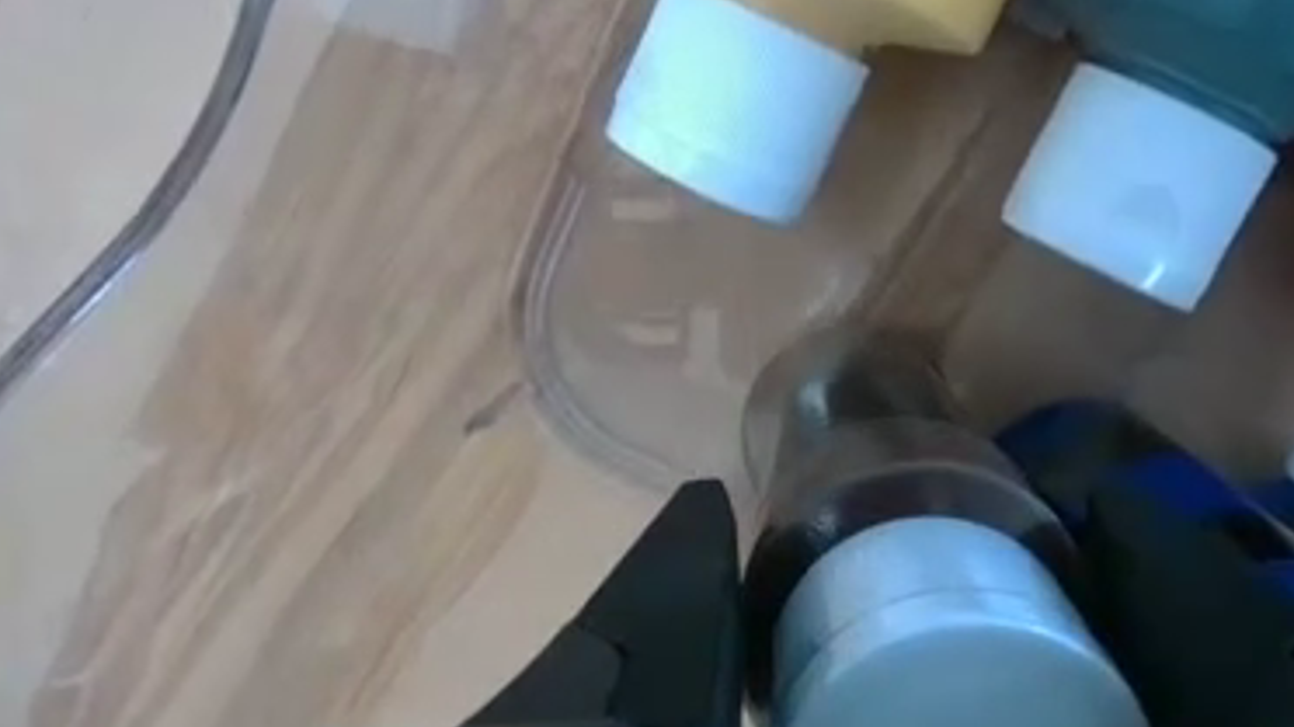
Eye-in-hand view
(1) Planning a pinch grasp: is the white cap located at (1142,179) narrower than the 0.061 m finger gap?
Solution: yes
